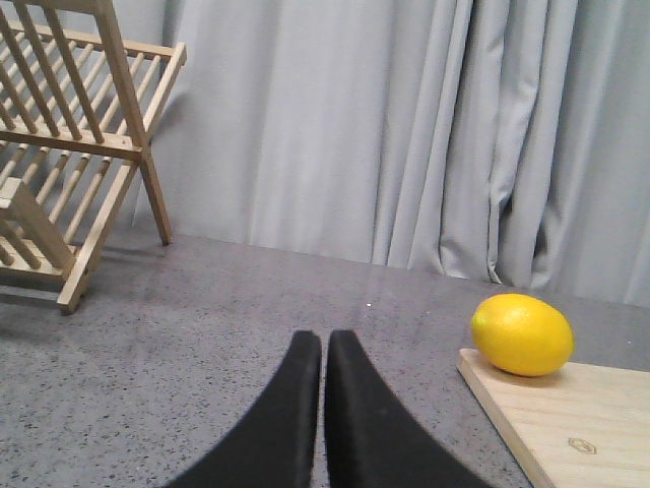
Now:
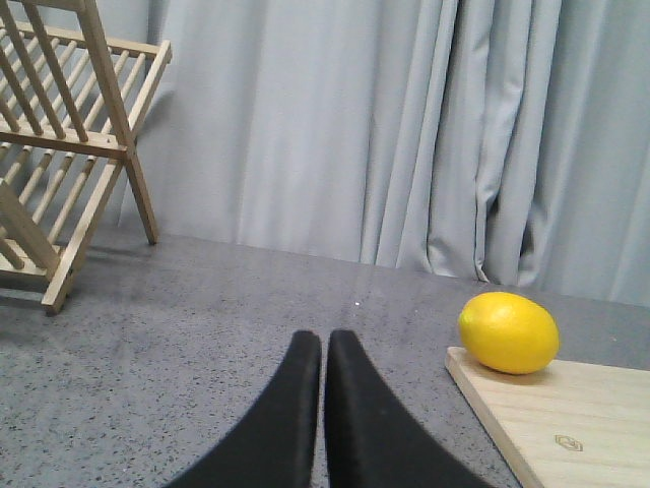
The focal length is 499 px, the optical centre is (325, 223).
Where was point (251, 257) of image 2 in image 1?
[263, 258]
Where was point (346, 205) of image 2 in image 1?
[358, 206]
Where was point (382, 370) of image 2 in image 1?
[393, 371]
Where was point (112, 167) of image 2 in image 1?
[127, 168]
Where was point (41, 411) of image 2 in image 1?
[56, 409]
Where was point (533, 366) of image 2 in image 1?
[547, 368]
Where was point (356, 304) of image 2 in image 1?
[368, 305]
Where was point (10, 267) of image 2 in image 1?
[27, 267]
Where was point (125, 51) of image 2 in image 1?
[140, 53]
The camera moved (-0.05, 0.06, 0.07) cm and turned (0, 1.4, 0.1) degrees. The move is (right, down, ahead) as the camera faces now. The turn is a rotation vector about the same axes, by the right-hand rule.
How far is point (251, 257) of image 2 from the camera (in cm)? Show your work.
Match in image 1: (263, 258)
Lens distortion: small
Without the rotation = (263, 258) rotated by (0, -1.4, -0.1) degrees = (251, 258)
Shift in y = 258 − 257 = 1 px, too small to triangulate
Estimated depth ≈ 71.2 cm
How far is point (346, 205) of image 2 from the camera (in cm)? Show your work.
Match in image 1: (358, 206)
Lens distortion: small
Without the rotation = (358, 206) rotated by (0, -1.4, -0.1) degrees = (346, 206)
Shift in y = 206 − 205 = 1 px, too small to triangulate
Estimated depth ≈ 76.8 cm
